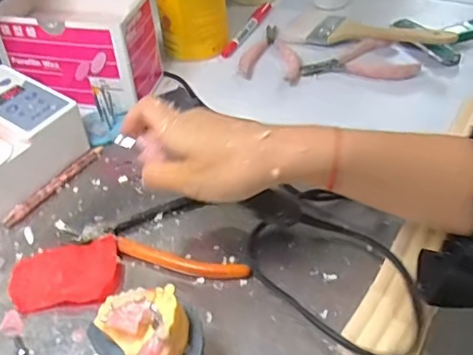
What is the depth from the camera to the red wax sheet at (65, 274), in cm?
39.3
